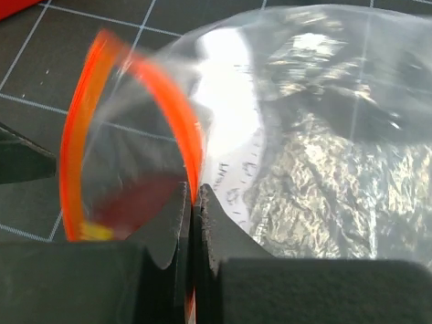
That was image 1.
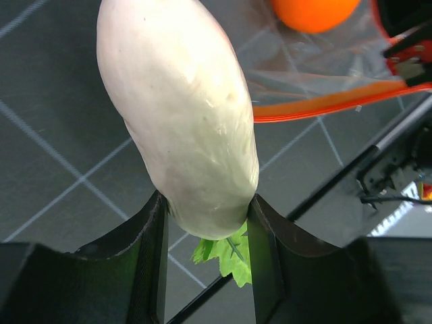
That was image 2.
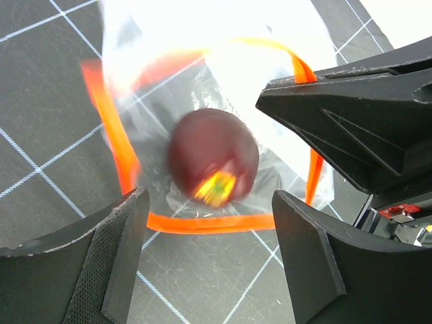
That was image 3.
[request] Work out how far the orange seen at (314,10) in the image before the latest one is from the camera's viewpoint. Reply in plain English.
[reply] The orange seen at (314,10) in the image before the latest one sits about 20.6cm away.
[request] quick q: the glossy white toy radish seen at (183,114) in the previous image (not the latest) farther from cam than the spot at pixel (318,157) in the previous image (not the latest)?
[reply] no
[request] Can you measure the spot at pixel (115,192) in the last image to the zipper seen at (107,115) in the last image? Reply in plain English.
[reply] I'd say 7.3cm.
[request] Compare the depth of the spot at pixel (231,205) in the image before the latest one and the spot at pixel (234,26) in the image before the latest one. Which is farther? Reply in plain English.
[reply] The spot at pixel (234,26) in the image before the latest one is more distant.
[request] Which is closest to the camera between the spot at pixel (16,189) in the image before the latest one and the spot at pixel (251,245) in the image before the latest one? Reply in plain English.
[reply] That's the spot at pixel (251,245) in the image before the latest one.
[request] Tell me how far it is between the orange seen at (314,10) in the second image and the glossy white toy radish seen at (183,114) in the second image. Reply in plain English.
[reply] I'd say 17.7cm.
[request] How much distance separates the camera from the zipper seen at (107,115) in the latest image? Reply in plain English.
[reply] Approximately 24.6cm.
